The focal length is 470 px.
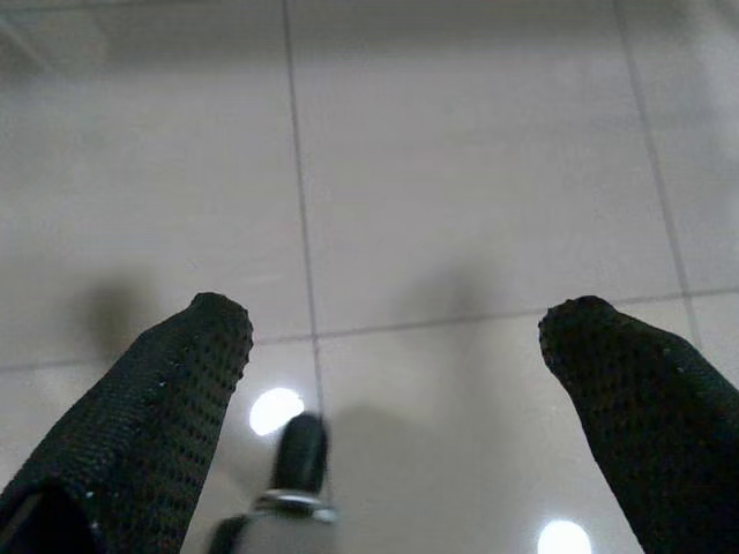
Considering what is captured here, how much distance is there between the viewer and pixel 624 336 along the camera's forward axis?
80 mm

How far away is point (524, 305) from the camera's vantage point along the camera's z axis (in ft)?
2.131

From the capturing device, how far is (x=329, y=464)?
60.2cm

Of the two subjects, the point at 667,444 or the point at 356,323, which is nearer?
the point at 667,444

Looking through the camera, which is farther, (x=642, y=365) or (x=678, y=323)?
(x=678, y=323)

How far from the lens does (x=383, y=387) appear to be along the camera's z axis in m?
0.621

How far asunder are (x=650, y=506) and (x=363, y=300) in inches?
22.68

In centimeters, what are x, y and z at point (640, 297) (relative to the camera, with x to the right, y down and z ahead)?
(39.2, 3.8, 66.5)

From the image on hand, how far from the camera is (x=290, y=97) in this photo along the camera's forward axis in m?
0.710

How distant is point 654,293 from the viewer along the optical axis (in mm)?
667

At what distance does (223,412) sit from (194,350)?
0.055 ft

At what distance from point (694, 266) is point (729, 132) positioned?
260mm

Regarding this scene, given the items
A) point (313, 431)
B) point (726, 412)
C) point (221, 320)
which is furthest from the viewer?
point (313, 431)

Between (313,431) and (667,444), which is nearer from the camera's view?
(667,444)

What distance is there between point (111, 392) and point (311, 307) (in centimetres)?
58.0

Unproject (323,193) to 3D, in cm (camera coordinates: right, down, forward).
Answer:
(-6.7, -11.4, 67.6)

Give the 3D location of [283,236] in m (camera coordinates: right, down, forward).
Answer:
(-0.123, -0.050, 0.661)

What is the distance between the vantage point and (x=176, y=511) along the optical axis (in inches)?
2.60

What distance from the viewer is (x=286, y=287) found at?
2.117 ft

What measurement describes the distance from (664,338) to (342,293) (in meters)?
0.577

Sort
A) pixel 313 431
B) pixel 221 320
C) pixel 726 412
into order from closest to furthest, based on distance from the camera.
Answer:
pixel 726 412 → pixel 221 320 → pixel 313 431

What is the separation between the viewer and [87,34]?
2.698ft
